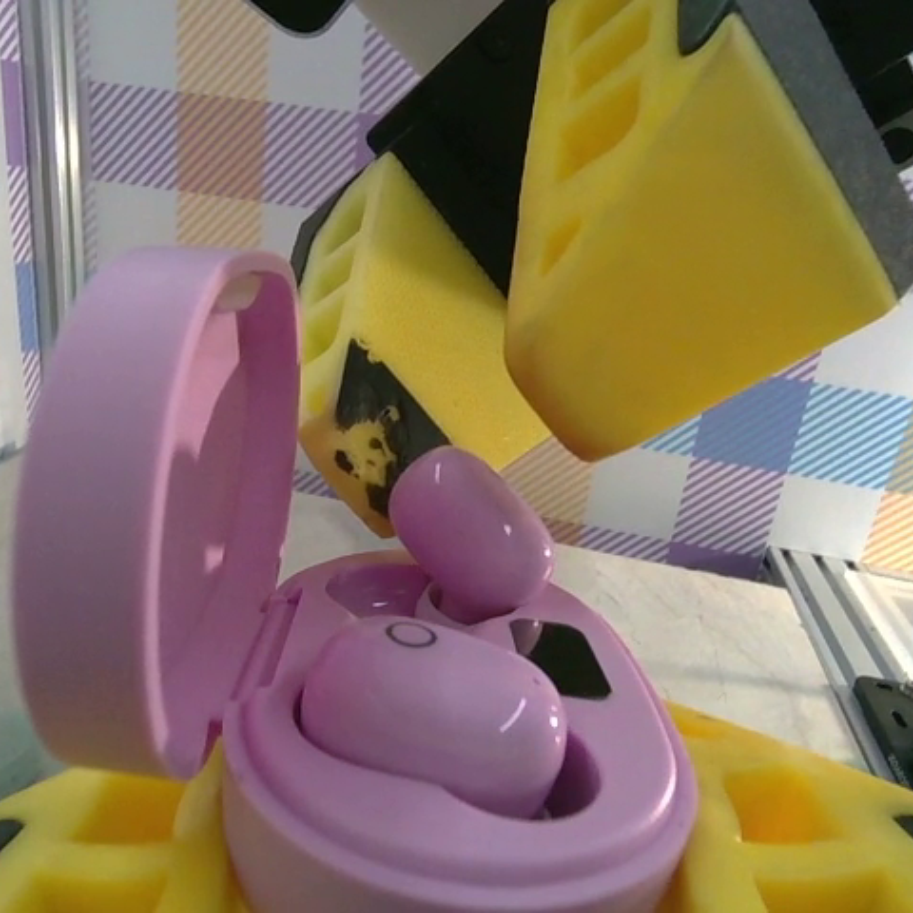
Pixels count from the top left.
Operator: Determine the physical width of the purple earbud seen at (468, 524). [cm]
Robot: I'd say 1.4 centimeters.
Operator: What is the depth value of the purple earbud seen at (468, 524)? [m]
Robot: Its depth is about 0.081 meters.
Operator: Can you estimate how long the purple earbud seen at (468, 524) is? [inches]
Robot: That's around 0.8 inches.
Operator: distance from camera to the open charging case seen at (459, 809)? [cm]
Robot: Approximately 5.1 centimeters.
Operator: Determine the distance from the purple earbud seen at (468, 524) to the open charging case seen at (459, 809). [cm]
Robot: I get 3.5 centimeters.
